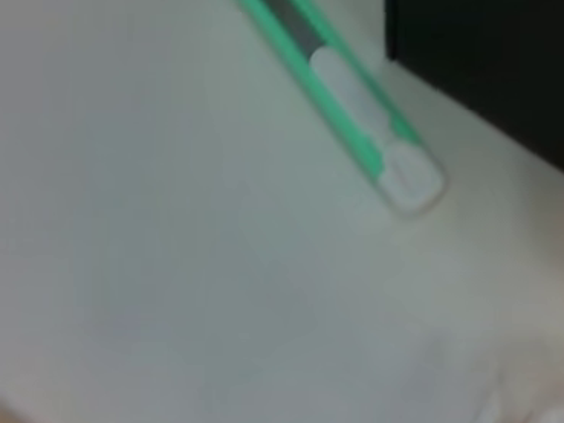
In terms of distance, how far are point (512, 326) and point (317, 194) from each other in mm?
60

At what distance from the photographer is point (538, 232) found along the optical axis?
0.766 feet

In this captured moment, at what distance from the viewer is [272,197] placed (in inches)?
9.60

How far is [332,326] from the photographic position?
235 millimetres

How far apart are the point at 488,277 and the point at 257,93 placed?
79 millimetres

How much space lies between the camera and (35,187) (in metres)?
0.252

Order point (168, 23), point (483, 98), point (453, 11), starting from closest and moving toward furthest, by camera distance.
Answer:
point (453, 11), point (483, 98), point (168, 23)

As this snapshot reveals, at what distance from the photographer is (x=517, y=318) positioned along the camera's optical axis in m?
0.229

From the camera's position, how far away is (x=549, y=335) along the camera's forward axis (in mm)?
228

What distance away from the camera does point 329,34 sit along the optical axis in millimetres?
248

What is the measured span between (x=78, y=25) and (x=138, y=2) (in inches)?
0.69

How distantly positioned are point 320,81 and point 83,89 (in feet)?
0.213

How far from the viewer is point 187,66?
25.5 centimetres

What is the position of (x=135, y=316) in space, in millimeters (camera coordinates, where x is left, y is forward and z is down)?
(37, 241, 27)

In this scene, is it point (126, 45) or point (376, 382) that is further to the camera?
point (126, 45)

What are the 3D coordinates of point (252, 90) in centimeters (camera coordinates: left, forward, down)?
(0.8, 25.1, -3.3)

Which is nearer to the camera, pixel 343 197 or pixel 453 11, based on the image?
pixel 453 11

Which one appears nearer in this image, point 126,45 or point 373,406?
point 373,406

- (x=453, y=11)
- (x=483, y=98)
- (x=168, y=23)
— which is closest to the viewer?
(x=453, y=11)

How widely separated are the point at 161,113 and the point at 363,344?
0.270ft

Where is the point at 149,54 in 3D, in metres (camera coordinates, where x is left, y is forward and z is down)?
(0.036, 0.257, -0.043)

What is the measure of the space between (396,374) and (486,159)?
6.1 cm

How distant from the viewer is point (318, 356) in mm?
233
